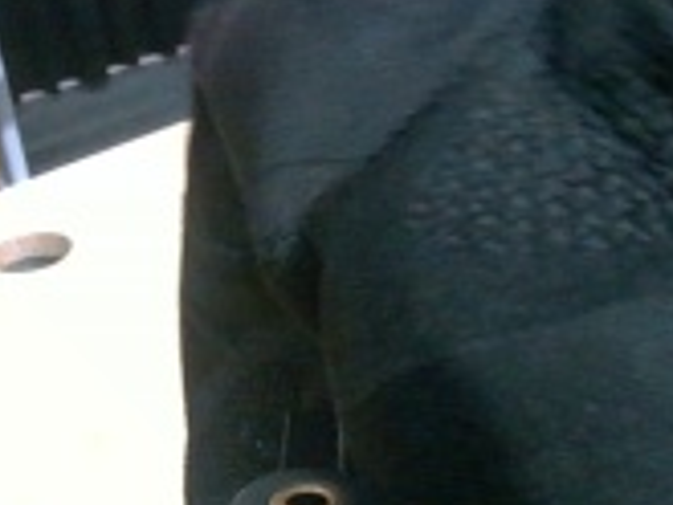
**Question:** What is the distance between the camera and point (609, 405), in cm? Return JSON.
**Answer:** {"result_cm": 6.0}

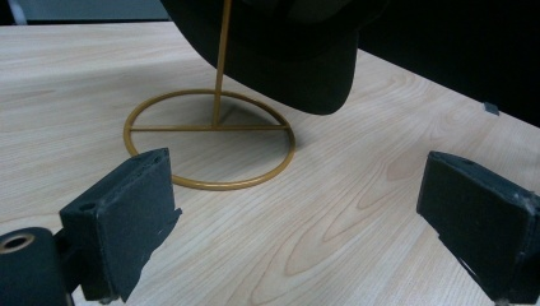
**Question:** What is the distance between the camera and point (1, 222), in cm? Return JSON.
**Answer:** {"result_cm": 16.1}

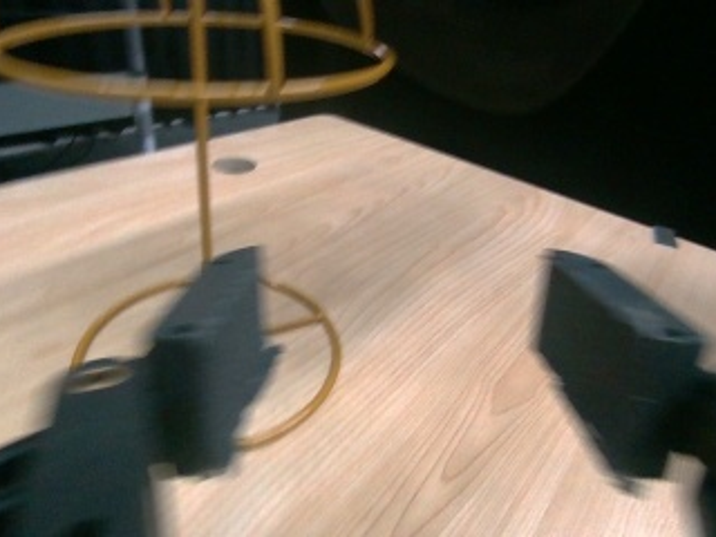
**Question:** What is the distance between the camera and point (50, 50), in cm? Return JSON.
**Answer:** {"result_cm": 176.3}

